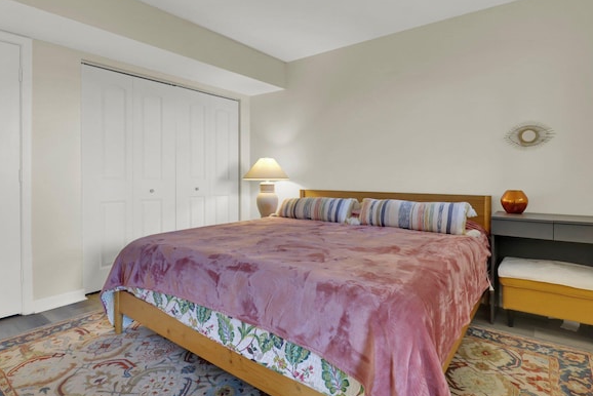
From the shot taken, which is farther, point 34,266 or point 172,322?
point 34,266

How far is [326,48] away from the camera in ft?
12.3

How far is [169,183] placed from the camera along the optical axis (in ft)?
12.3

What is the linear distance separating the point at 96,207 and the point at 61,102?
941 mm

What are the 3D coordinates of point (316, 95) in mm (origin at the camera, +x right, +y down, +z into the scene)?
(230, -1174, 3962)

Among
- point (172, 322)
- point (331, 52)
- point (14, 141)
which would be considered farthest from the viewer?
point (331, 52)

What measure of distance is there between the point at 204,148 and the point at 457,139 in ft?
8.87

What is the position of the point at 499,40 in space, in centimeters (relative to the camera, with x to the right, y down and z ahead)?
(168, -131, 285)

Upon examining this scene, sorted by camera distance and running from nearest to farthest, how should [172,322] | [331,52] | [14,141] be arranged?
1. [172,322]
2. [14,141]
3. [331,52]

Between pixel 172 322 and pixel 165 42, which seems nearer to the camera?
pixel 172 322

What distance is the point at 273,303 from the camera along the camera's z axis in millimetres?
1449

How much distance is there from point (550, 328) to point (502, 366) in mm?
812

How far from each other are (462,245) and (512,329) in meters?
0.82

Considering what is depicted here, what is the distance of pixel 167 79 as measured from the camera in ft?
12.0

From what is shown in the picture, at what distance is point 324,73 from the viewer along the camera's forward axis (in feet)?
12.8

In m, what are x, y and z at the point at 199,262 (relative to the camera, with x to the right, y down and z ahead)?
(-0.50, 0.33, 1.81)

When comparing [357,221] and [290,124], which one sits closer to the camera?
[357,221]

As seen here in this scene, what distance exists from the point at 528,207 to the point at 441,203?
70 centimetres

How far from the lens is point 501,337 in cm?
232

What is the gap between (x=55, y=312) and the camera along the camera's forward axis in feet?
9.08

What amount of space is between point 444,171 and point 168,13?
280 centimetres

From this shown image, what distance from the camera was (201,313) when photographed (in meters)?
1.76

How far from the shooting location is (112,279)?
227cm
